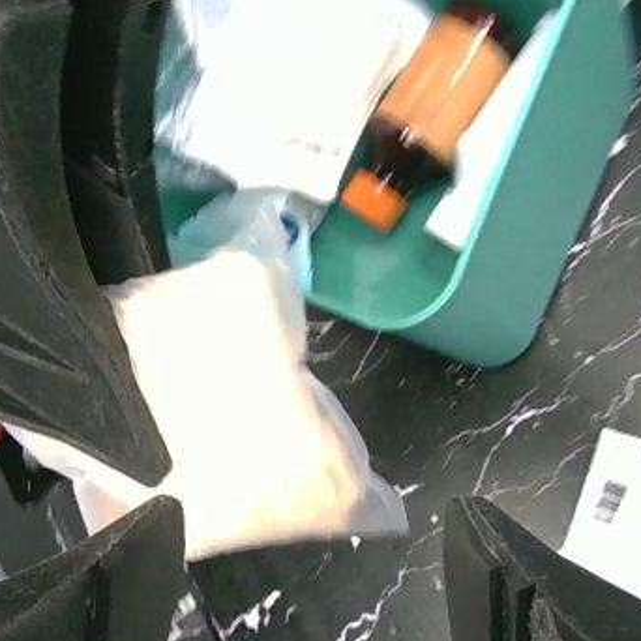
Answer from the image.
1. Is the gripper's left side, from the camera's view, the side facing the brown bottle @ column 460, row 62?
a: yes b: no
b: no
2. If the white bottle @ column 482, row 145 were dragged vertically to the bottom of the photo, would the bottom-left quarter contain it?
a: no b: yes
a: no
